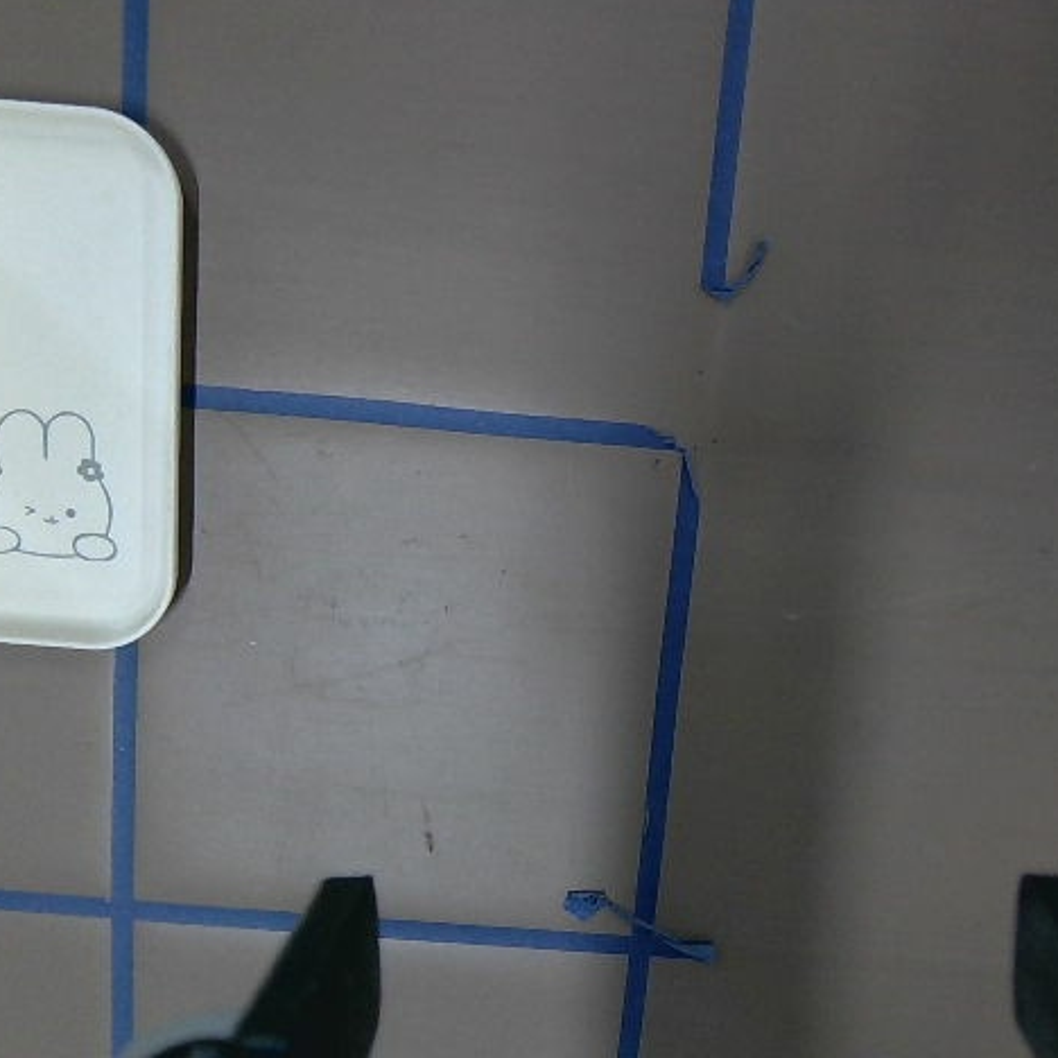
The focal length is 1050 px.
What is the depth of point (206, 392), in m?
0.44
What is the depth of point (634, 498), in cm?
45.6
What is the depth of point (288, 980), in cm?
11.6
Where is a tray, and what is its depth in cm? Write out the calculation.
Pixel: (39, 211)
Endpoints: (38, 105), (38, 643)
Size in pixels = 643 - 105 = 538 px
Actual size ≈ 22.4 cm
Depth = focal length * actual size / size in pixels = 1050 * 22.4 / 538 = 43.7 cm
